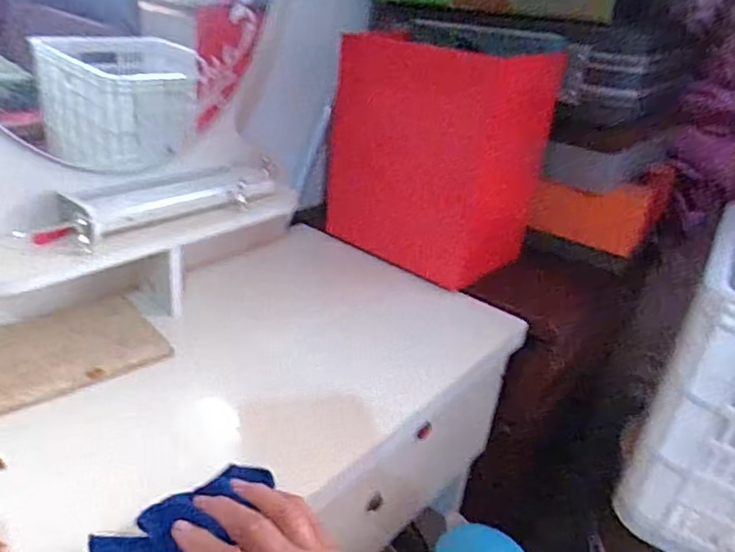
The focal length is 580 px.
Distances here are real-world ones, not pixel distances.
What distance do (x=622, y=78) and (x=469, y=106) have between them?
0.595 feet

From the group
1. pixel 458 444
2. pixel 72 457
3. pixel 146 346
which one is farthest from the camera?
pixel 458 444

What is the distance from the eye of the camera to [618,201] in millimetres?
813

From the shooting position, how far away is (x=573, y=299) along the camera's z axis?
34.46 inches

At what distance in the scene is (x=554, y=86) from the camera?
2.333ft

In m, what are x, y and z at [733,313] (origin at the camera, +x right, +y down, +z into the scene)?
(0.326, 0.033, 0.545)

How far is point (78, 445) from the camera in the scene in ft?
1.482

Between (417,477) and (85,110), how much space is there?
106.0 centimetres

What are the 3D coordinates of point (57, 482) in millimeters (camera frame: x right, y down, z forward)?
(-234, 155, 421)

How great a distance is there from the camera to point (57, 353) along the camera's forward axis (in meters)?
0.534

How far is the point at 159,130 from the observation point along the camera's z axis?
1193 mm

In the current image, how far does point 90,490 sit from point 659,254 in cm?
93.9

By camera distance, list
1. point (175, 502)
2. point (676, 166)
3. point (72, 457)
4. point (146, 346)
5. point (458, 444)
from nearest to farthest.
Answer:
point (175, 502) → point (72, 457) → point (146, 346) → point (458, 444) → point (676, 166)

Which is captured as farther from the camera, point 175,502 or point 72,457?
point 72,457

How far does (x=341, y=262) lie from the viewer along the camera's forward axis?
83.8cm

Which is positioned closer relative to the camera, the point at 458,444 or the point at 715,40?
the point at 458,444

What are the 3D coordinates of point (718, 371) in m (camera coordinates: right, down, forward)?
(0.325, 0.089, 0.565)

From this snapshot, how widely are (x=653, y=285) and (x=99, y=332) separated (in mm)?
868

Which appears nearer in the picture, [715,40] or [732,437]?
[732,437]

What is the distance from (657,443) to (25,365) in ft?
2.103

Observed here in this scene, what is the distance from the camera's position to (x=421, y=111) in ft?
2.443

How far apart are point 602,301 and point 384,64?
1.443 ft

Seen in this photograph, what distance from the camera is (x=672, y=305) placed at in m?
0.968
